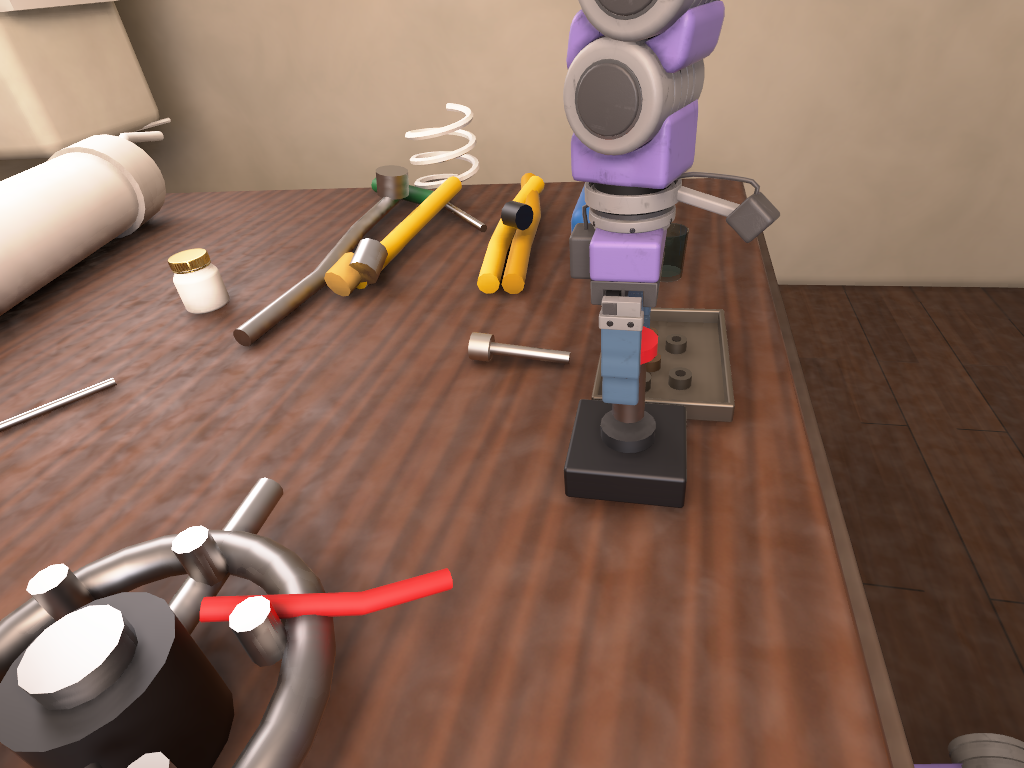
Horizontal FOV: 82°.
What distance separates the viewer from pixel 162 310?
1.000 metres

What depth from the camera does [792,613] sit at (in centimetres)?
44.4

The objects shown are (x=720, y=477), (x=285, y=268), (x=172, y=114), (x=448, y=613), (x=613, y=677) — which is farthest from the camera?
(x=172, y=114)

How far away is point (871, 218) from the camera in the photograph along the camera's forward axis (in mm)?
2190

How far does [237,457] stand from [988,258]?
103.46 inches

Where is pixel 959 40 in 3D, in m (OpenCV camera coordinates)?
(1.395, -1.071, 1.834)

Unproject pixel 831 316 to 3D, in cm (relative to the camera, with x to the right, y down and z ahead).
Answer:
(118.3, -25.0, 217.7)

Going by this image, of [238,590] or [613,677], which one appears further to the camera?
[238,590]

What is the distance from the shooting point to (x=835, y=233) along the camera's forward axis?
2.250 m

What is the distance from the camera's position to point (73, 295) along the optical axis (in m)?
1.092

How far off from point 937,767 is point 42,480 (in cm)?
113.0

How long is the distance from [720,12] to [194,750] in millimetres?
572

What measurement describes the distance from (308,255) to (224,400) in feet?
1.545

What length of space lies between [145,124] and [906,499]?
265.2 centimetres

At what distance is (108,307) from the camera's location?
1032mm

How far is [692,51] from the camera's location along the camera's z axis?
0.347 metres

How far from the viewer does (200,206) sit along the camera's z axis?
148.8 cm

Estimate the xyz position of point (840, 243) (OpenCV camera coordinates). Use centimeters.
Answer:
(126.6, -54.1, 226.7)

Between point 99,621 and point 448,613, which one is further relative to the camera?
point 448,613

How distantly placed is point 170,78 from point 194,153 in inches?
12.06

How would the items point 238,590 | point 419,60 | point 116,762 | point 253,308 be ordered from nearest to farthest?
point 116,762 → point 238,590 → point 253,308 → point 419,60

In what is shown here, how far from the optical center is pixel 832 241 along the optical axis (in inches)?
89.34
